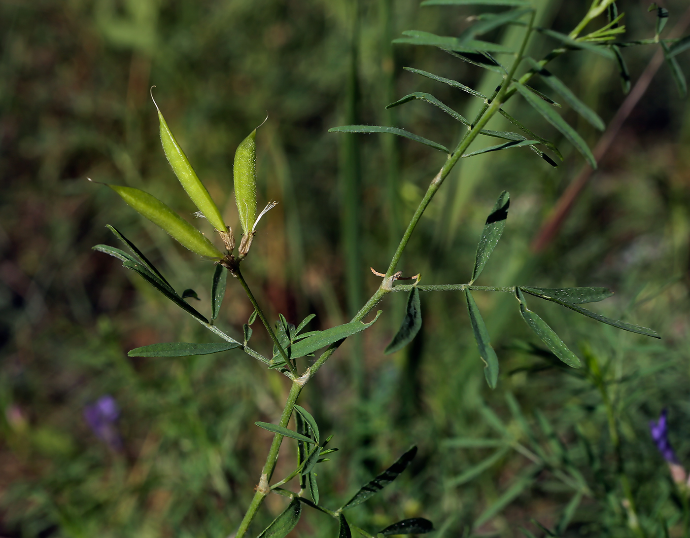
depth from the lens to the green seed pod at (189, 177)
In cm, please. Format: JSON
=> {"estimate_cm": 12.9}
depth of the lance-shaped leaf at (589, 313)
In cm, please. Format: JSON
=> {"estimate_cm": 13.0}
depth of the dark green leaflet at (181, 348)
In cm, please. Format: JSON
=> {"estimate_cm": 13.3}
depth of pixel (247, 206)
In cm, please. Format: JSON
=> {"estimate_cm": 13.3}
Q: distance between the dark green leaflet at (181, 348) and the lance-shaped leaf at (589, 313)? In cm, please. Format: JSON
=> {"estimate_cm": 6.7}
